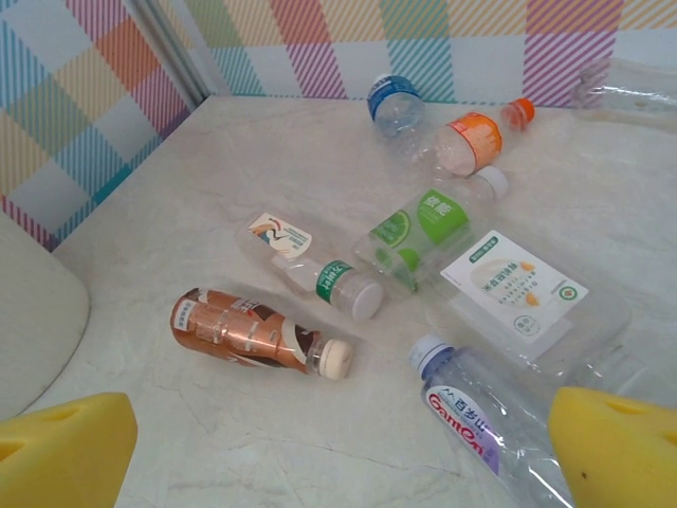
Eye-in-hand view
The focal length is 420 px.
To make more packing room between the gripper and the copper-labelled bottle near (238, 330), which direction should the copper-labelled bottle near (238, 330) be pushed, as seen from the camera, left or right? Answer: left
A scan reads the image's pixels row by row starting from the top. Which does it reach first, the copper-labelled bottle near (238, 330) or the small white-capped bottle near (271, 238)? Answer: the small white-capped bottle
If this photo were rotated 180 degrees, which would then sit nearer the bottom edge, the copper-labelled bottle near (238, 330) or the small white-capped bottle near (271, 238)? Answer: the small white-capped bottle
